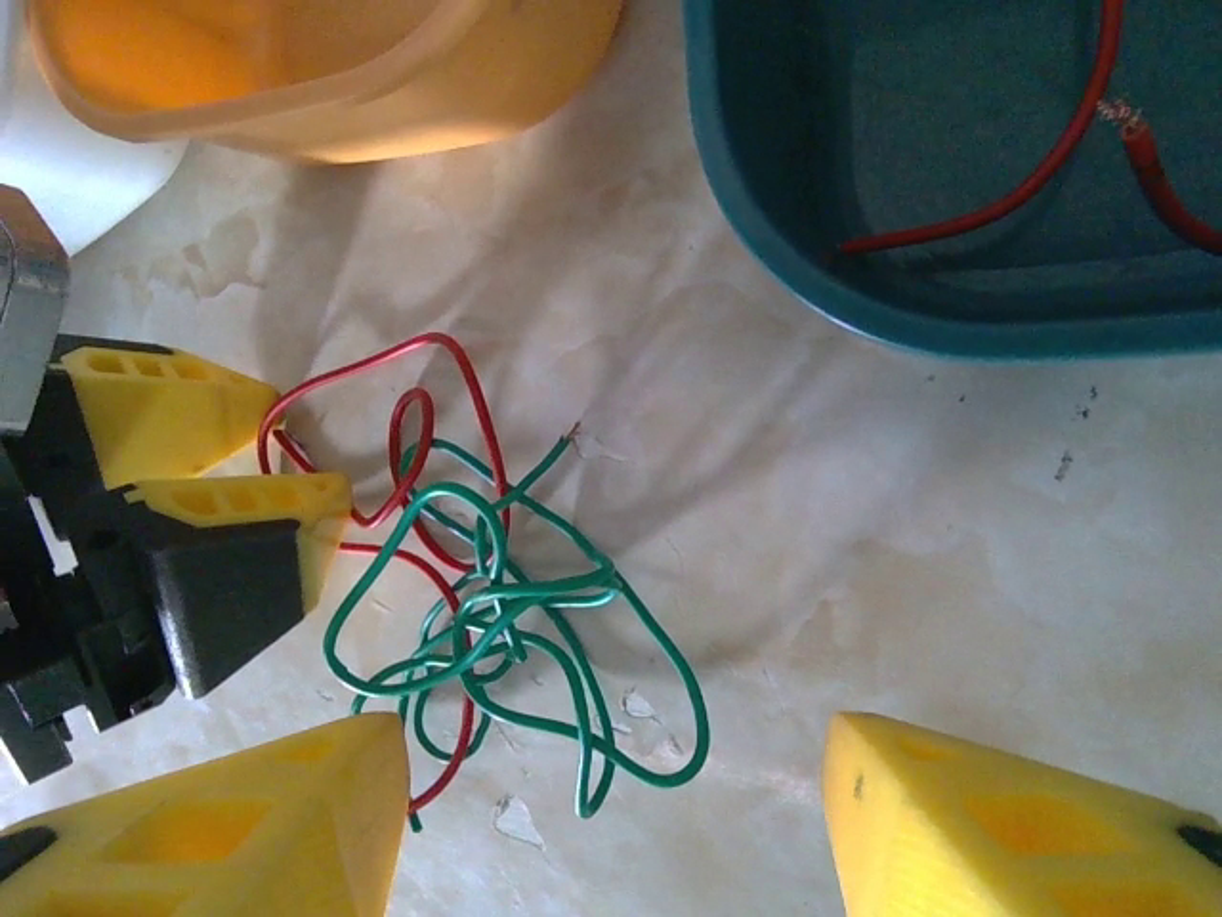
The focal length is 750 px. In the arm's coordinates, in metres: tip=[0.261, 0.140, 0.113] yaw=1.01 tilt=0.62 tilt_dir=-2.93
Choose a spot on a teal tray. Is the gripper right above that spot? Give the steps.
Teal tray: pixel (850, 119)
Spot straight below the gripper: (797, 600)
Offset right in the picture ≈ 0.014 m
Offset up in the picture ≈ 0.113 m
Picture right, in the arm's axes = (cos(yaw), sin(yaw)) = (cos(1.01), sin(1.01)) = (0.532, 0.847)
Picture up, in the arm's axes = (-sin(yaw), cos(yaw)) = (-0.847, 0.532)
Move = offset right × picture right + offset up × picture up = 0.014 × (0.532, 0.847) + 0.113 × (-0.847, 0.532) = (-0.088, 0.072) m
Goal = tip + move = (0.261, 0.140) + (-0.088, 0.072) = (0.173, 0.212) m
Distance to move = √((-0.088)² + 0.072²) = 0.114 m
Lined up (within 0.02 m)? 0.114 ≥ 0.02, so no
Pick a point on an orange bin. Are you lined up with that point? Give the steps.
Orange bin: pixel (329, 81)
Spot straight below the gripper: (797, 600)
Offset right in the picture ≈ -0.081 m
Offset up in the picture ≈ 0.114 m
Picture right, in the arm's axes = (cos(yaw), sin(yaw)) = (cos(1.01), sin(1.01)) = (0.532, 0.847)
Picture up, in the arm's axes = (-sin(yaw), cos(yaw)) = (-0.847, 0.532)
Move = offset right × picture right + offset up × picture up = -0.081 × (0.532, 0.847) + 0.114 × (-0.847, 0.532) = (-0.140, -0.008) m
Goal = tip + move = (0.261, 0.140) + (-0.140, -0.008) = (0.121, 0.132) m
Distance to move = √((-0.140)² + (-0.008)²) = 0.140 m
Lined up (within 0.02 m)? 0.140 ≥ 0.02, so no
